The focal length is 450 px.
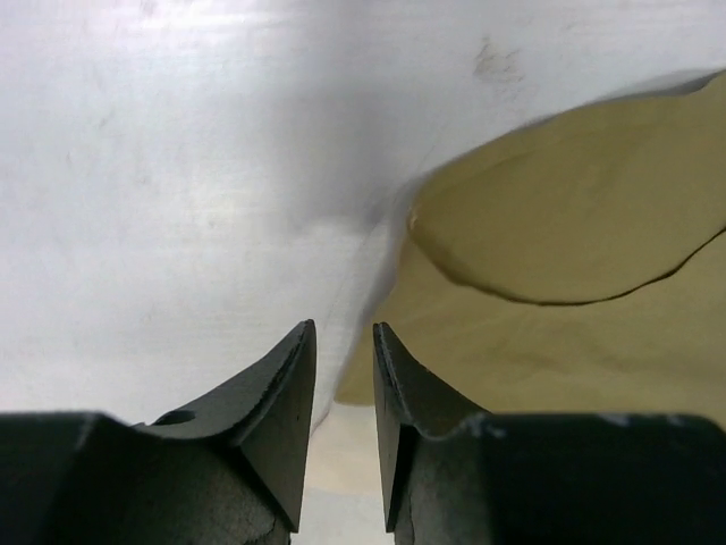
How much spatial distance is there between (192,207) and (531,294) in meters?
0.151

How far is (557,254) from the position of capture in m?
0.194

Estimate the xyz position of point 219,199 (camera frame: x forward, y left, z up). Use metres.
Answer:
(0.169, 0.054, 0.030)

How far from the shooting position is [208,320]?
200mm

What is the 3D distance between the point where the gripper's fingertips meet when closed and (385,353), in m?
0.041

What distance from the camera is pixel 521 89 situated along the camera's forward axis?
0.155m

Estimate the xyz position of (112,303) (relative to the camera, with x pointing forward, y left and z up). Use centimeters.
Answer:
(19.1, 10.7, -1.1)

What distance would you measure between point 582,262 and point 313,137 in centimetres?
12.9

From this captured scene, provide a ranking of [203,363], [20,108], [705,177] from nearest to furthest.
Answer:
[20,108] < [705,177] < [203,363]

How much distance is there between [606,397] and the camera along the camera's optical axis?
24.8cm

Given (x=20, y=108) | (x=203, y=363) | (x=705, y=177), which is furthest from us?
(x=203, y=363)

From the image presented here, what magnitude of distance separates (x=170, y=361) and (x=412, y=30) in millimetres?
174

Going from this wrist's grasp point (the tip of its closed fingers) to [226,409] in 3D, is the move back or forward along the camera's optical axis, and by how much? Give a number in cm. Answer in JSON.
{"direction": "back", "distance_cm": 7.1}

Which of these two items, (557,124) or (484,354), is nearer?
(557,124)

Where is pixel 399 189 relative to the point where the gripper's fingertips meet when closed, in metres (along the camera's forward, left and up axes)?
(0.023, -0.020, 0.051)

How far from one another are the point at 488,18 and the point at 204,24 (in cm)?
9.0

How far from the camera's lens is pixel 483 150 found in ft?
0.546

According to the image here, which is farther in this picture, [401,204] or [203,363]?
[203,363]

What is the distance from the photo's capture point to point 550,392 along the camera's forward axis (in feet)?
0.794

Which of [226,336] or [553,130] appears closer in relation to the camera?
[553,130]

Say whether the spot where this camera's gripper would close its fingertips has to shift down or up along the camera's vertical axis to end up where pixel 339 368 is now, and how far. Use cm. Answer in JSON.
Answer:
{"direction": "down", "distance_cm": 2.8}

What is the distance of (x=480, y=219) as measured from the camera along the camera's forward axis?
0.182 meters

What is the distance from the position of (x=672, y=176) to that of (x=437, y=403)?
0.161 metres

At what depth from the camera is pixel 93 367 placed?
0.210 metres

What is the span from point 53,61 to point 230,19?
58mm

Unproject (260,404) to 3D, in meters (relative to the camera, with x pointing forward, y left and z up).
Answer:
(0.080, 0.018, -0.023)

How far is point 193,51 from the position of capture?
0.141m
